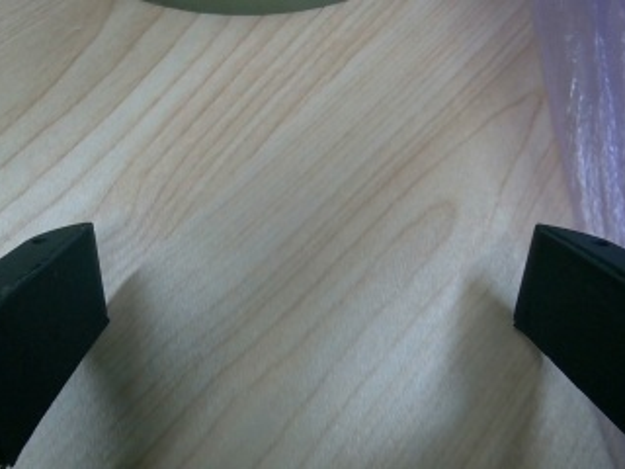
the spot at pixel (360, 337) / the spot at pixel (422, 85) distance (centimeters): 7.7
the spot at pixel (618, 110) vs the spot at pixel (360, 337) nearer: spot at pixel (360, 337)
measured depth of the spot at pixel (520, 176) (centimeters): 11.6
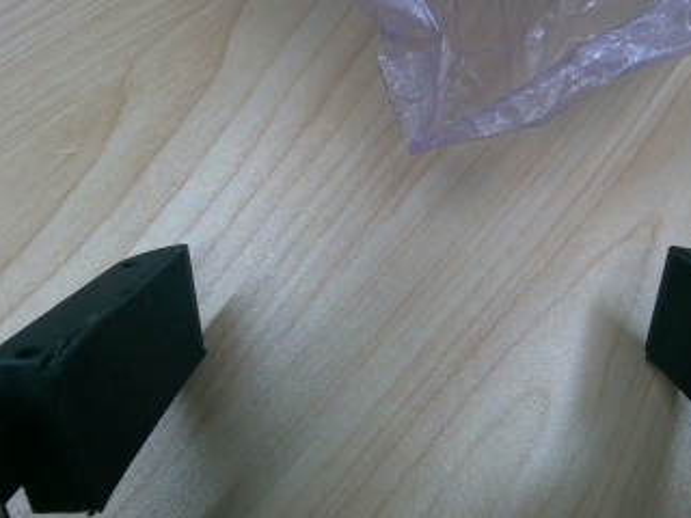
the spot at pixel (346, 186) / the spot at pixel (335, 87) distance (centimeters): 3.1
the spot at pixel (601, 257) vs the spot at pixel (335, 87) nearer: spot at pixel (601, 257)
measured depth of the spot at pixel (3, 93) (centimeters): 13.0
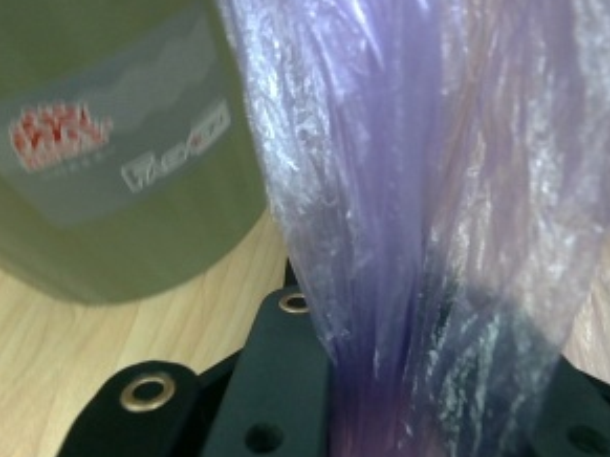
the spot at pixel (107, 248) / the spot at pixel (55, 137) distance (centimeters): 6.1
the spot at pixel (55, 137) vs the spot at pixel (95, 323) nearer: spot at pixel (55, 137)
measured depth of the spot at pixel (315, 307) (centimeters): 7.6
